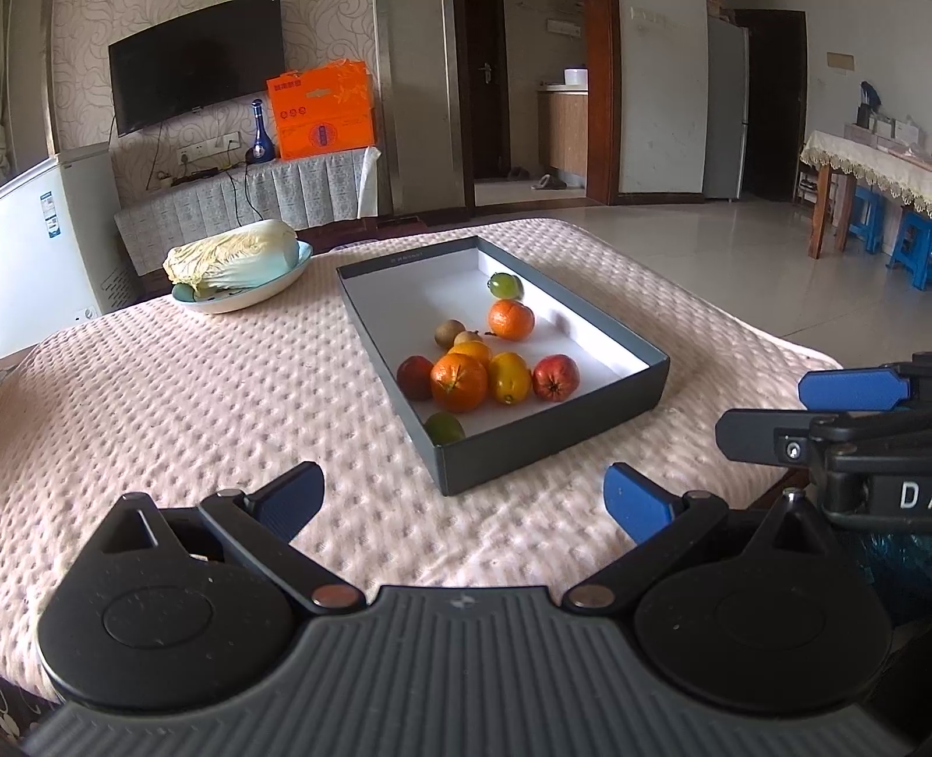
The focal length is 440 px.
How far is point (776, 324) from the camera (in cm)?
135.5
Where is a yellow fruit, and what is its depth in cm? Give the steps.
Position in the image: (509, 377)
Edge pixels: (508, 352), (511, 404)
Size in the image = sqrt((511 - 508)**2 + (404 - 352)**2) = 52 px
True size ~ 3.6 cm
Depth = focal length * true size / size in the image = 440 * 3.6 / 52 = 30.5 cm
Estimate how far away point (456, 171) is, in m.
2.150
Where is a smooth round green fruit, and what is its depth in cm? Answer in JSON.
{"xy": [448, 427], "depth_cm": 26.0}
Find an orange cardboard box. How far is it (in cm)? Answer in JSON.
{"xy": [321, 109], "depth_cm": 144.6}
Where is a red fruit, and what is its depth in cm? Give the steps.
Position in the image: (554, 377)
Edge pixels: (532, 377), (579, 377)
Size in the image = 579 - 532 = 47 px
True size ~ 3.3 cm
Depth = focal length * true size / size in the image = 440 * 3.3 / 47 = 30.9 cm
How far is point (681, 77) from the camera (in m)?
2.148
